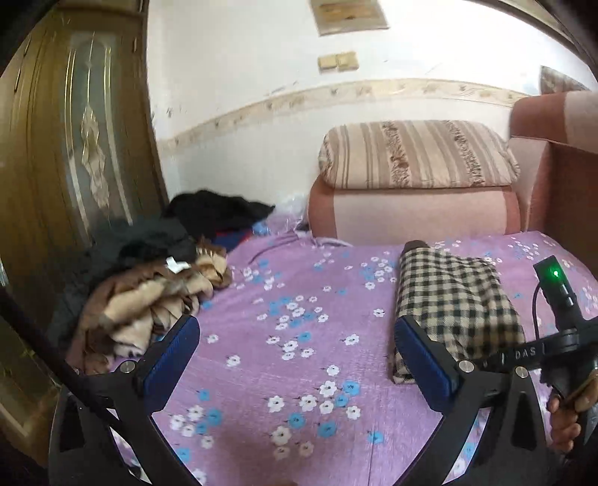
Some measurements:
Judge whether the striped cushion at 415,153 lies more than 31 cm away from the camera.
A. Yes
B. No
A

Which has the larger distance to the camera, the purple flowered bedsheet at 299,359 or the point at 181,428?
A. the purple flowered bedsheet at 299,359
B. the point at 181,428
A

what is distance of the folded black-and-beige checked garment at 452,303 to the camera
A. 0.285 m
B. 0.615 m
A

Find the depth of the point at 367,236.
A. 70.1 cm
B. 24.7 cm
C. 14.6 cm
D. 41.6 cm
A

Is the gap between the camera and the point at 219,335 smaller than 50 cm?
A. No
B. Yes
B

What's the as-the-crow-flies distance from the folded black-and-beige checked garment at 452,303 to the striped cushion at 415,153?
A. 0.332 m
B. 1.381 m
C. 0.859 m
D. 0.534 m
D

